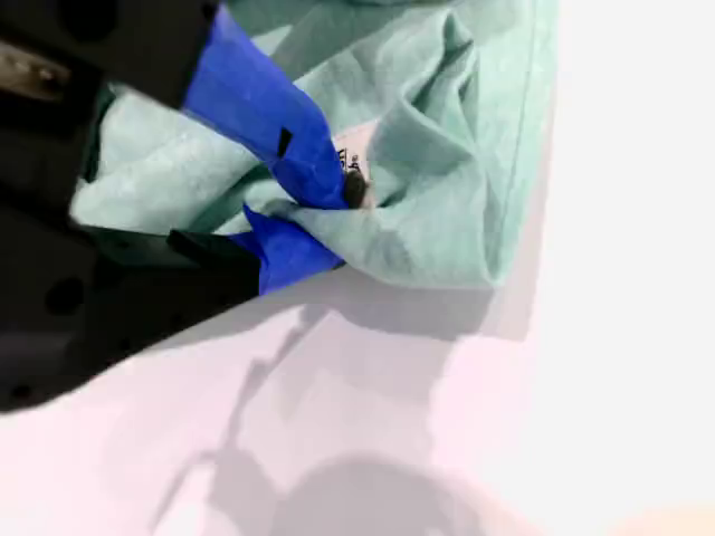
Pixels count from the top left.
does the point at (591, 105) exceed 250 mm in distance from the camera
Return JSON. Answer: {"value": false}
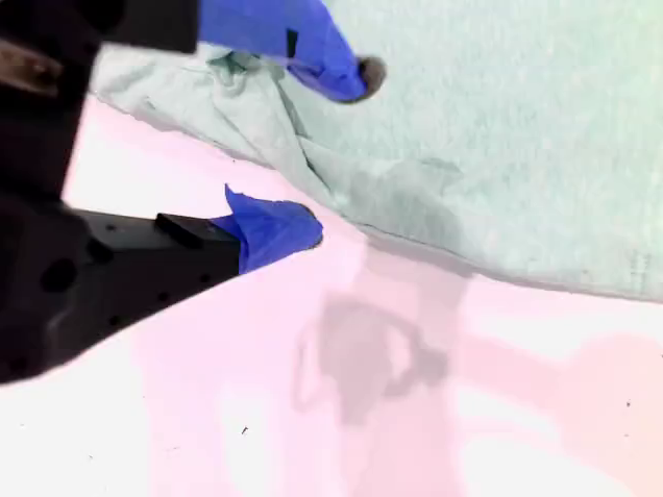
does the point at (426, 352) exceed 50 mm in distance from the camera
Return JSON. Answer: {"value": true}
